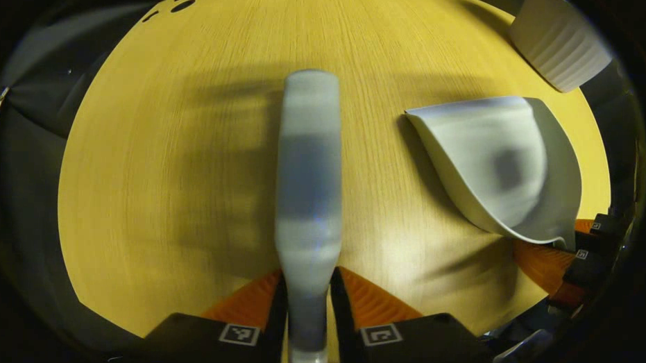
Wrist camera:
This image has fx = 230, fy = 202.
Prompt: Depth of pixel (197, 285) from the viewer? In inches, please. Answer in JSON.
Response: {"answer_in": 5.8}

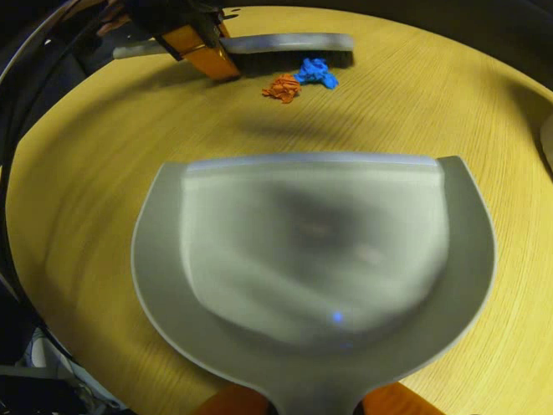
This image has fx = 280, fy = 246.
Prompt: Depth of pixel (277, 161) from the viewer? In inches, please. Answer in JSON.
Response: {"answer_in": 6.9}

